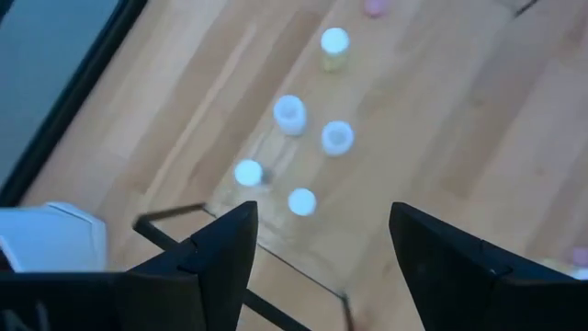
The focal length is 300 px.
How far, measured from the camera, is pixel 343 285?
35.0 centimetres

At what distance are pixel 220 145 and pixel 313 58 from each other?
16.9cm

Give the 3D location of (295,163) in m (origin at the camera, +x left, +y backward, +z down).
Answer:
(0.002, -0.360, -0.006)

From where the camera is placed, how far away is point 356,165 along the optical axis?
1.169 feet

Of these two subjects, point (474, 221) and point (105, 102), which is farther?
point (105, 102)

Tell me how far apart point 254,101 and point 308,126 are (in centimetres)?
9.7

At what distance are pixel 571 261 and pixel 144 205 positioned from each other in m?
0.571

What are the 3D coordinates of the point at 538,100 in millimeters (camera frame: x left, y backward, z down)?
(-323, -393, -90)

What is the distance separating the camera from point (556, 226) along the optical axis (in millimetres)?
384

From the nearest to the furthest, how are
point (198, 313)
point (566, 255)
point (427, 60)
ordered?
point (198, 313) < point (427, 60) < point (566, 255)

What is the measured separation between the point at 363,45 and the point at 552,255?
0.365 m

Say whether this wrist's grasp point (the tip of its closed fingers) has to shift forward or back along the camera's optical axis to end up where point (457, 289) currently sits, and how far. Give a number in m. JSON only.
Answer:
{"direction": "back", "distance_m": 0.042}

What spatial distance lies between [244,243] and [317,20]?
0.398 m

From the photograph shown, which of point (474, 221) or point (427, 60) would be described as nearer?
point (427, 60)

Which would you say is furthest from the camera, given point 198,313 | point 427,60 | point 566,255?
point 566,255

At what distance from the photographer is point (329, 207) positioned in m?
0.355

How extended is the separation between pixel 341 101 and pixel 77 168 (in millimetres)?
377

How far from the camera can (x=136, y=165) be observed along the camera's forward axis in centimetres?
41.4

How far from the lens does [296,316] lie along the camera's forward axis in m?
0.393

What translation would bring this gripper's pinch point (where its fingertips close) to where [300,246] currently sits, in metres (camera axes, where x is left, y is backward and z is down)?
(0.005, -0.245, 0.075)

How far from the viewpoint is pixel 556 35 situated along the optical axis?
1.298 feet

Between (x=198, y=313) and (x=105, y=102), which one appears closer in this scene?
(x=198, y=313)

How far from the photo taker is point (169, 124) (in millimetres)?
415

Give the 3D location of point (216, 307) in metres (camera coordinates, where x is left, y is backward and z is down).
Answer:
(0.019, -0.070, 0.033)

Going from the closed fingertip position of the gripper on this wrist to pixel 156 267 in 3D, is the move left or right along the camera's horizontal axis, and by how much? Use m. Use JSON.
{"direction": "left", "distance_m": 0.039}

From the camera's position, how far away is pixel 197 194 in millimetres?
408

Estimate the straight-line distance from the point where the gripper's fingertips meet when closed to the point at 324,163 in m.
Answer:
0.251
